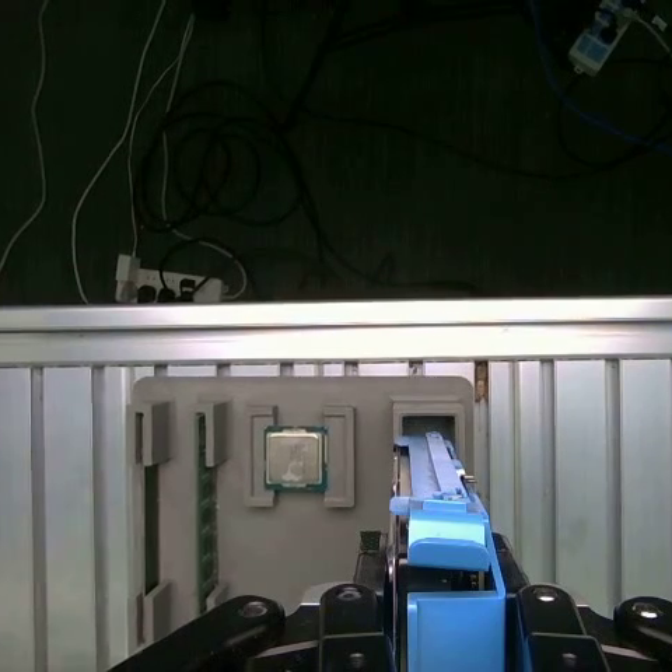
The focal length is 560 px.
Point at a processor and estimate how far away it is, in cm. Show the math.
Pixel: (291, 457)
Edges: (295, 427), (295, 489)
Size in the image = 489 - 427 = 62 px
True size ≈ 3.6 cm
Distance = focal length * true size / size in the image = 560 * 3.6 / 62 = 32.5 cm
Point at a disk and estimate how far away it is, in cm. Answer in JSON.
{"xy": [443, 538], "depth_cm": 13.3}
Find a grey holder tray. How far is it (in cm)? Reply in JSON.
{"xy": [192, 562], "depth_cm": 33.6}
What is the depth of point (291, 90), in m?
1.196
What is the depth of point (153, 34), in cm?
121.1
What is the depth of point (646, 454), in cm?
33.9
